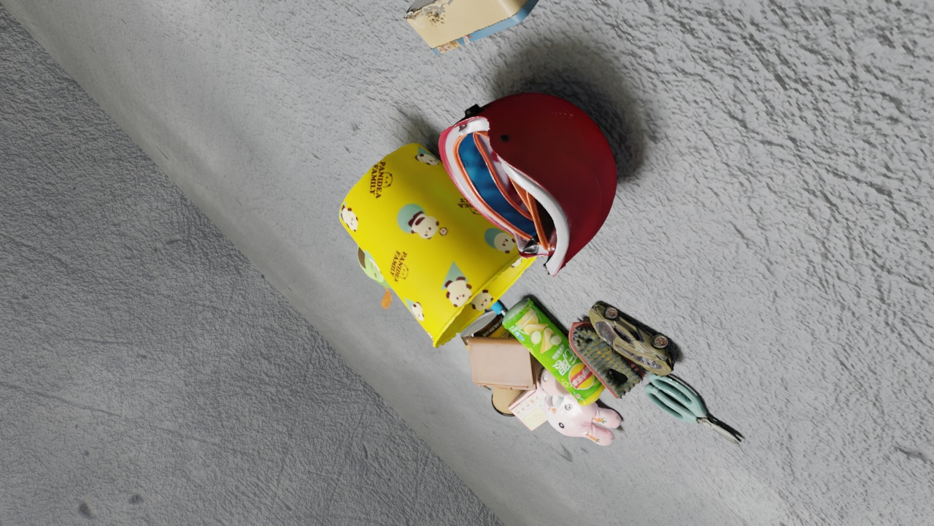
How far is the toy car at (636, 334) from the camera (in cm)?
103.6
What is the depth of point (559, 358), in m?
1.19
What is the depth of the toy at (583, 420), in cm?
135.5
